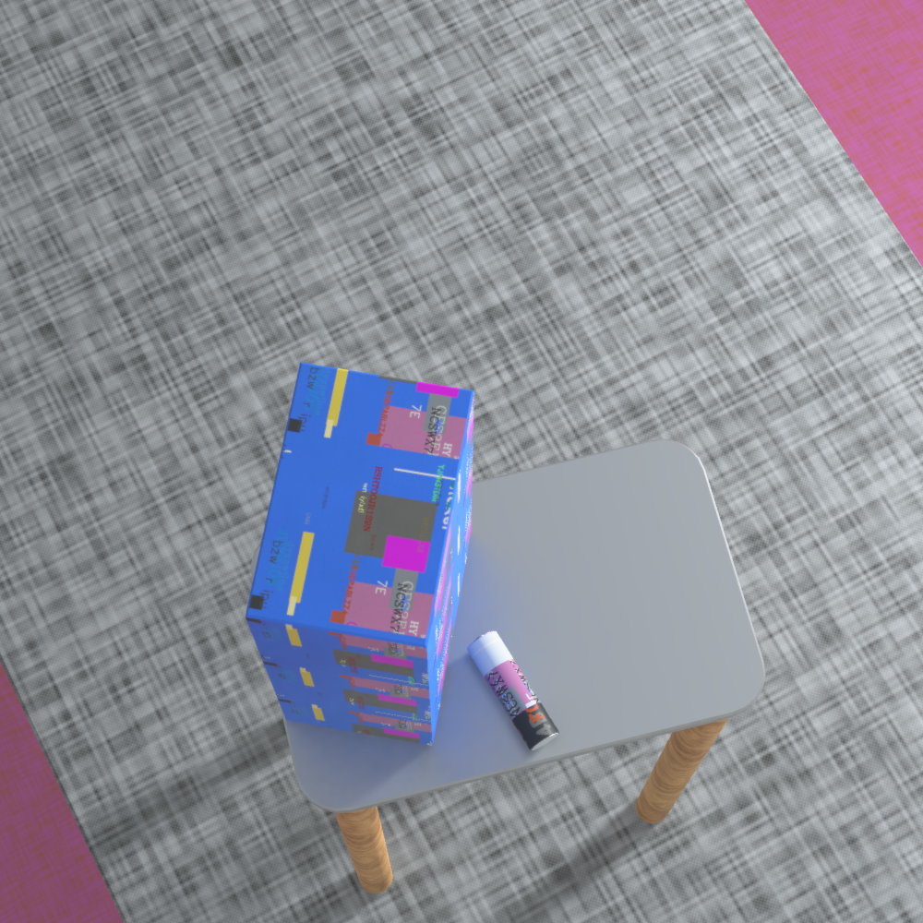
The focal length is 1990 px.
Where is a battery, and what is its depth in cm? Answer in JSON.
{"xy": [512, 690], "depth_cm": 81.5}
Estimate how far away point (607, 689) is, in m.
0.830
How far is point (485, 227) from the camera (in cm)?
124.1
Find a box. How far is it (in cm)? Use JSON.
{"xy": [365, 551], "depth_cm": 67.0}
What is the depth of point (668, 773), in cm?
98.4
